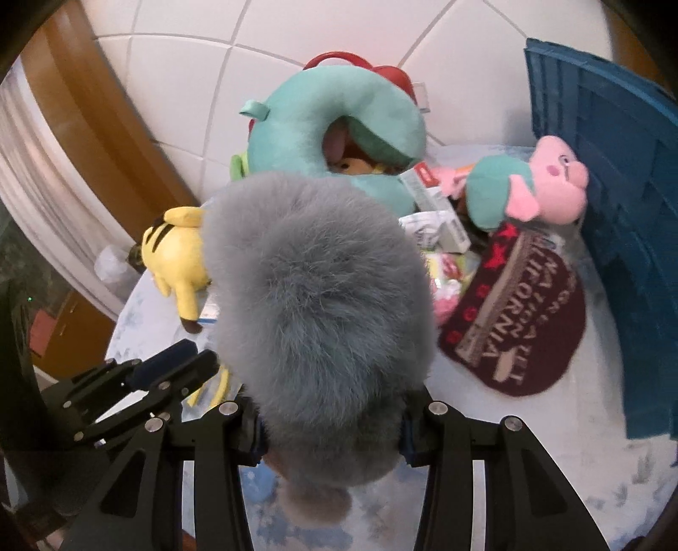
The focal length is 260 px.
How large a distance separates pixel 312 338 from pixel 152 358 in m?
0.129

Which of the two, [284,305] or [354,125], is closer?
[284,305]

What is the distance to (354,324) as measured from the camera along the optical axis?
3.21 inches

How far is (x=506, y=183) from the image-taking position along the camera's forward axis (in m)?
0.237

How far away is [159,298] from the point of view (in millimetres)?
546

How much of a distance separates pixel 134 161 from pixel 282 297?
0.954 metres

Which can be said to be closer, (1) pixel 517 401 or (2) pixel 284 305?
(2) pixel 284 305

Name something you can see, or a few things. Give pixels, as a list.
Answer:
- pink pig plush (547,181)
- blue crate (613,169)

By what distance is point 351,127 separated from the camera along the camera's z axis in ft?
1.018

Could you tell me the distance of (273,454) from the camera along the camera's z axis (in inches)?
3.30

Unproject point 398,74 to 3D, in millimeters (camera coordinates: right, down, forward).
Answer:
(123, -409, 364)

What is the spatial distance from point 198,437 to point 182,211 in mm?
487

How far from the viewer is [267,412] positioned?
0.267 feet

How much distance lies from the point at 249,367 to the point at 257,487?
10.71 inches

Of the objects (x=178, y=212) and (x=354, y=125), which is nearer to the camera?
(x=354, y=125)

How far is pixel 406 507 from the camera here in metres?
0.187

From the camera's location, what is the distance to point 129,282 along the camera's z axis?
1173 mm

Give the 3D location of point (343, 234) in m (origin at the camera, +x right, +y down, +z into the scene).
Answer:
(0.003, -0.018, 0.088)
